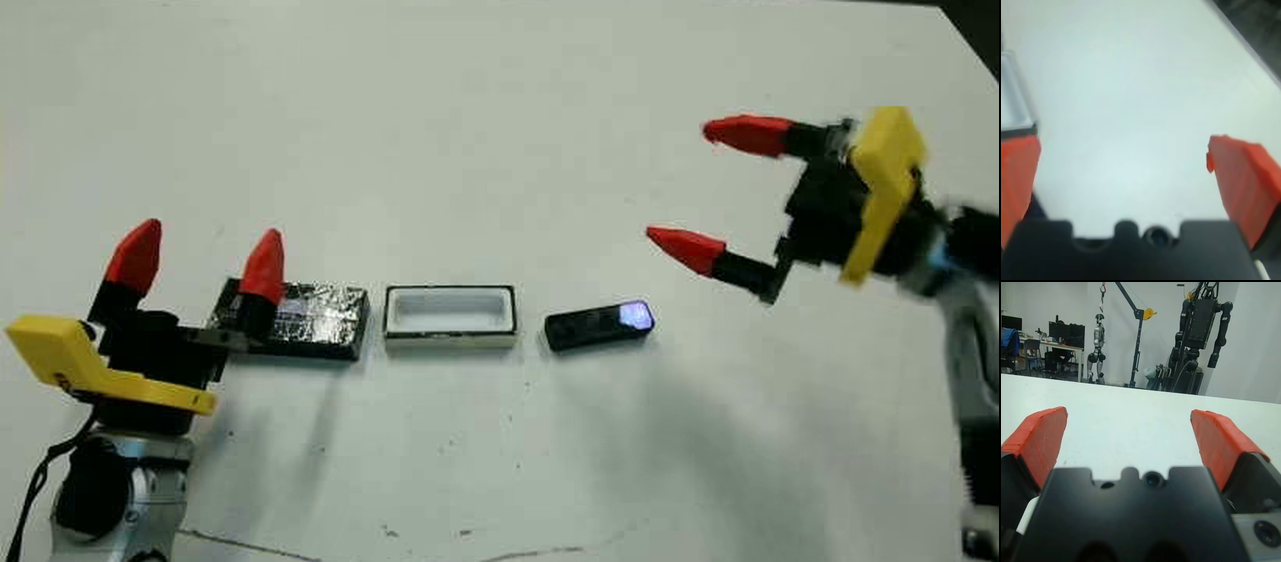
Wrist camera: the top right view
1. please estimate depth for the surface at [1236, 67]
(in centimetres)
Around 50.6cm
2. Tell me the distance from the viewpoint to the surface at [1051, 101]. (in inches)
Around 10.8in
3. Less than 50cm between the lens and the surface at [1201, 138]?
Yes
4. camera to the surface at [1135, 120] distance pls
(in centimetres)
Around 31.1cm
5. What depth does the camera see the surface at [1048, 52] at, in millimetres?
Around 318mm
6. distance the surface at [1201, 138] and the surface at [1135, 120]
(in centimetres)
Around 9.9cm
